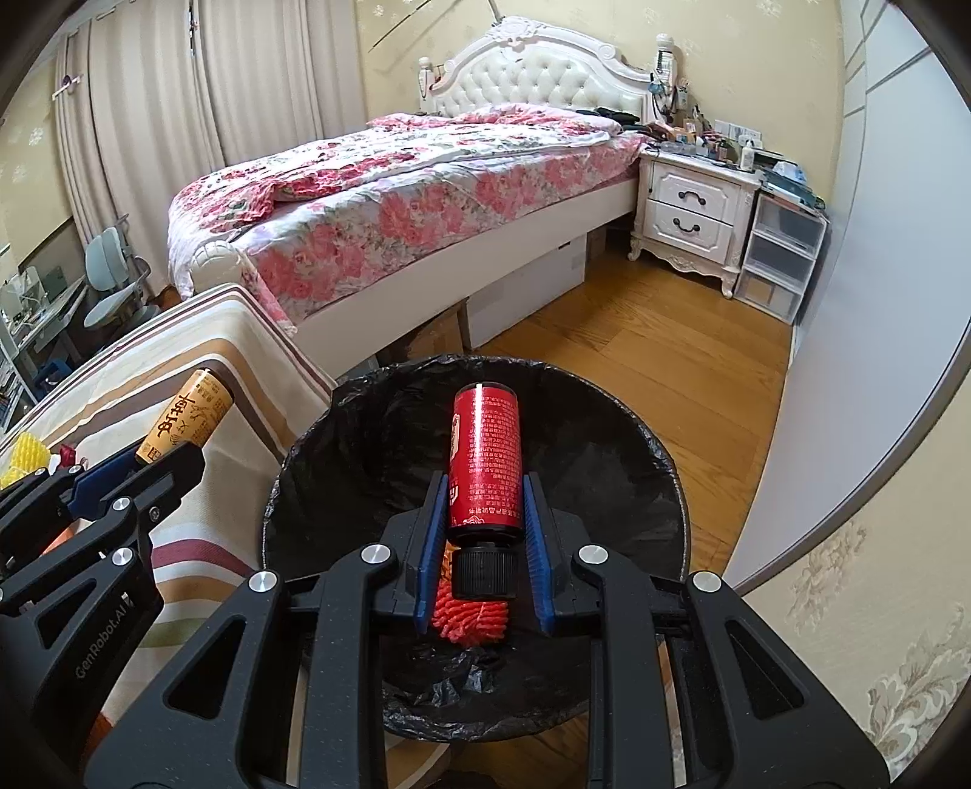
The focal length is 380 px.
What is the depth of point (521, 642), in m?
0.22
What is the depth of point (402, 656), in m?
0.22
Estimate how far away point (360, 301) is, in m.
0.74
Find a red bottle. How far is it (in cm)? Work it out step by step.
Position in the image: (487, 456)
Opposite edges: (449, 491), (521, 491)
Size in pixels = 521 − 449 = 72 px
Real size ≈ 2.1 cm
Distance from the camera = focal length × real size / size in pixels = 380 × 2.1 / 72 = 11.1 cm
